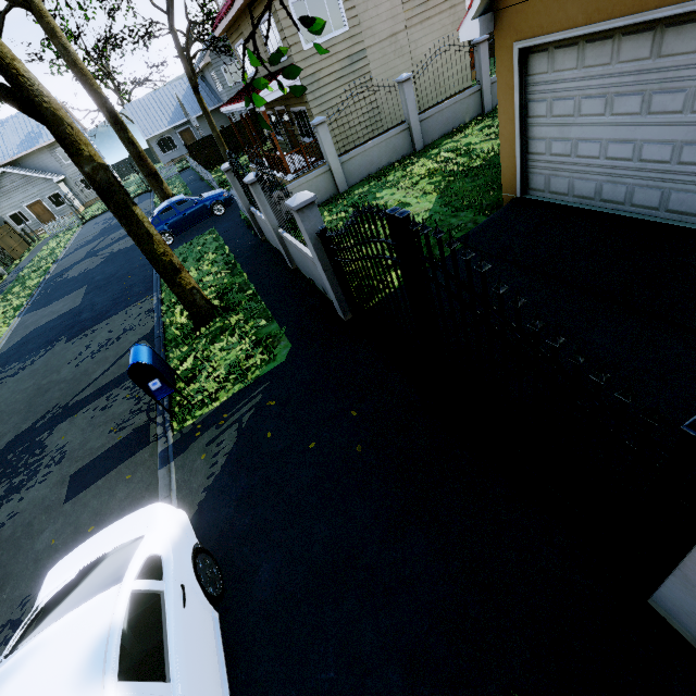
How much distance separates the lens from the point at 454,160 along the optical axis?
11.0 m

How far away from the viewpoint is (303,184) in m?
12.0

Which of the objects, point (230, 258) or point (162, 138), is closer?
point (230, 258)

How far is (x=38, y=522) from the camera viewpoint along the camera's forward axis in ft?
19.9

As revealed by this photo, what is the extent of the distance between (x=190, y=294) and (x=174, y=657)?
724 cm

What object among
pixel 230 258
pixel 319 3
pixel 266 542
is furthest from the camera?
pixel 319 3

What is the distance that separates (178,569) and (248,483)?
1.53 meters

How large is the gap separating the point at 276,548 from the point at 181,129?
4822cm

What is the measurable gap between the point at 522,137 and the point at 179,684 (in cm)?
895

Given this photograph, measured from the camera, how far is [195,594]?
3.60m

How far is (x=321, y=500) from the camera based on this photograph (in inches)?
176

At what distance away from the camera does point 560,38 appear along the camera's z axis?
16.5ft

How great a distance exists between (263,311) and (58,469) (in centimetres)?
523

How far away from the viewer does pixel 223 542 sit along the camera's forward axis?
4.59 meters

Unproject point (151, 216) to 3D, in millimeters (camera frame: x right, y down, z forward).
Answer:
(-9378, -6260, 16625)

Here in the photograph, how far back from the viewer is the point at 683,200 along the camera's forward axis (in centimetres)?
494

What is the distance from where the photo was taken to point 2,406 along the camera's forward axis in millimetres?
9906

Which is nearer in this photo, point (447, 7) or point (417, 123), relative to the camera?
point (417, 123)

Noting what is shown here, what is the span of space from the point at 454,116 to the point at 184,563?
1568cm

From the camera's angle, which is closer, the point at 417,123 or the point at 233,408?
the point at 233,408

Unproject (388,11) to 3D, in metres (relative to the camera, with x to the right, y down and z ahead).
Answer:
(1.59, -13.10, 13.55)

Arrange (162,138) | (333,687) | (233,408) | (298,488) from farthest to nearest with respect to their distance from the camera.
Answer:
(162,138) → (233,408) → (298,488) → (333,687)

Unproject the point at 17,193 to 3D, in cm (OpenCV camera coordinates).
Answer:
(-3222, -1513, 3397)
